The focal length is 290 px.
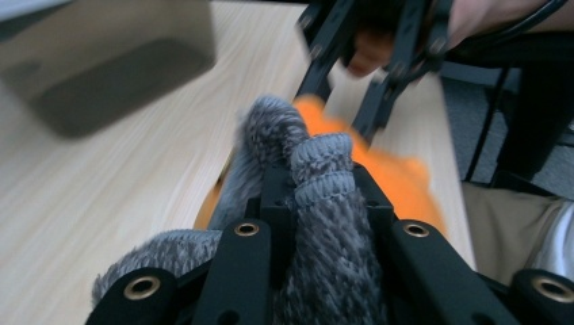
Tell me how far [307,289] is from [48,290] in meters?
0.212

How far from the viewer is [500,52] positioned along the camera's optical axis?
0.949ft

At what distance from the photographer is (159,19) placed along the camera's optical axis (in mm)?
275

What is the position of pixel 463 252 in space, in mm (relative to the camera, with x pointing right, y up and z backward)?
(123, -63, -204)

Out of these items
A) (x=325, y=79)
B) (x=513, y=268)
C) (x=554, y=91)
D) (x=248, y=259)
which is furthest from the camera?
(x=554, y=91)

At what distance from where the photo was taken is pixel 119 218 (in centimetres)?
22.8

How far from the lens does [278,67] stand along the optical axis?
0.358 m

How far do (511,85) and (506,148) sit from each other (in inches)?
44.54

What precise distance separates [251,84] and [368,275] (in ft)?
0.977

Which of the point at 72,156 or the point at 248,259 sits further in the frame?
the point at 72,156

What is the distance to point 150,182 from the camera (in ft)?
0.822

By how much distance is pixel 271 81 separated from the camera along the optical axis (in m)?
0.339

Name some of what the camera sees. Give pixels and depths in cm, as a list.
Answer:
- grey cloth [325, 203]: 7.5 cm

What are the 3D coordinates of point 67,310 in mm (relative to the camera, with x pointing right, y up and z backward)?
(-140, -94, -186)

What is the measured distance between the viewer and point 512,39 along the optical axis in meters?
0.282

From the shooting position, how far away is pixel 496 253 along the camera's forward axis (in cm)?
30.2

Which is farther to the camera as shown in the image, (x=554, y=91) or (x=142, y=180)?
(x=554, y=91)

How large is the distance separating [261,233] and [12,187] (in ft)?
0.957
